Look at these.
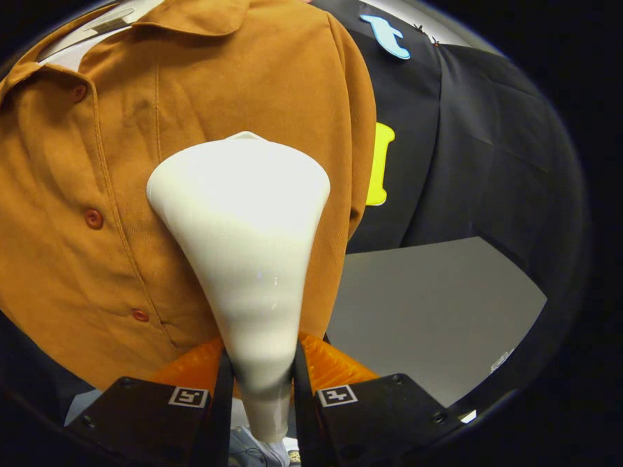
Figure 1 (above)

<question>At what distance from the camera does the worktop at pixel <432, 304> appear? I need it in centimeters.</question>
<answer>26.3 centimetres.</answer>
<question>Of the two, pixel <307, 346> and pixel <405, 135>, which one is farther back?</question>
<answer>Pixel <405, 135>.</answer>
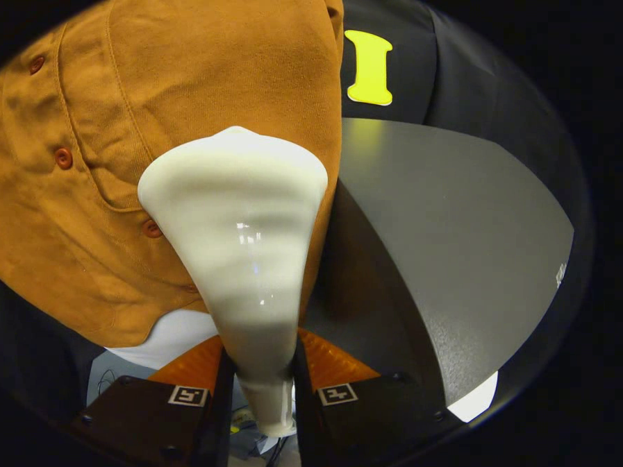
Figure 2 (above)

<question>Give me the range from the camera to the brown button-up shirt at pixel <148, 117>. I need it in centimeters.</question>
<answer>7.7 centimetres.</answer>
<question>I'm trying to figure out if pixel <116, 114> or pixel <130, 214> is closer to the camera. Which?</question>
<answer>Pixel <116, 114>.</answer>
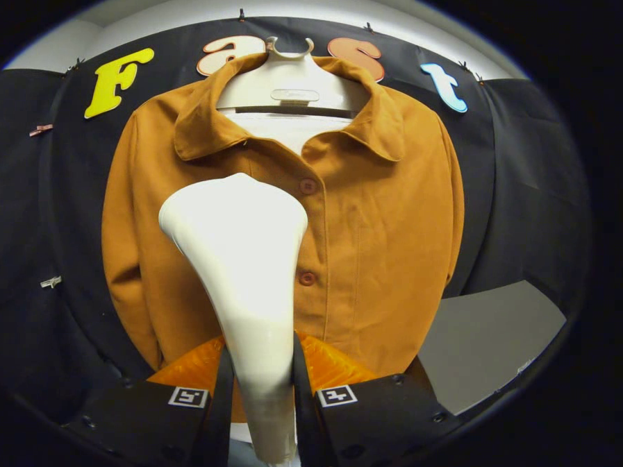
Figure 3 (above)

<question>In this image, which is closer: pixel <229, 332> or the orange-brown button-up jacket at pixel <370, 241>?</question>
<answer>Pixel <229, 332>.</answer>
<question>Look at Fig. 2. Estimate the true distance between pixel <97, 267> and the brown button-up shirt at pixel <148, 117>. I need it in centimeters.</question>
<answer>13.5 centimetres.</answer>
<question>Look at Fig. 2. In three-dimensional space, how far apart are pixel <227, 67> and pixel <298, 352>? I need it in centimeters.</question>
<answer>17.3 centimetres.</answer>
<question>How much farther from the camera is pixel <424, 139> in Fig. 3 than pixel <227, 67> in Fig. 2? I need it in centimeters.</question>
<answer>13.7 centimetres.</answer>
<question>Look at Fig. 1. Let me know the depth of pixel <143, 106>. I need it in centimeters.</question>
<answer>8.0 centimetres.</answer>
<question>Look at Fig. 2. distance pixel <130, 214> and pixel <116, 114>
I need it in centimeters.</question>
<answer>6.9 centimetres.</answer>
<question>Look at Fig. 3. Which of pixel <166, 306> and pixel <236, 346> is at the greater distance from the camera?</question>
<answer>Pixel <166, 306>.</answer>
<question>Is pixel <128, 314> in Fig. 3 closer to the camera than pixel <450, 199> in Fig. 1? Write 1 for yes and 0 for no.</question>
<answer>1</answer>
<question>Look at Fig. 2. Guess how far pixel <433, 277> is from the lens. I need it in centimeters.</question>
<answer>12.1 centimetres.</answer>
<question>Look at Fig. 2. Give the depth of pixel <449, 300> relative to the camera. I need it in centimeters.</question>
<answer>11.3 centimetres.</answer>
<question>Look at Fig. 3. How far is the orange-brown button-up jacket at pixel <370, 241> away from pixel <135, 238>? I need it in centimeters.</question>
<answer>23.8 centimetres.</answer>
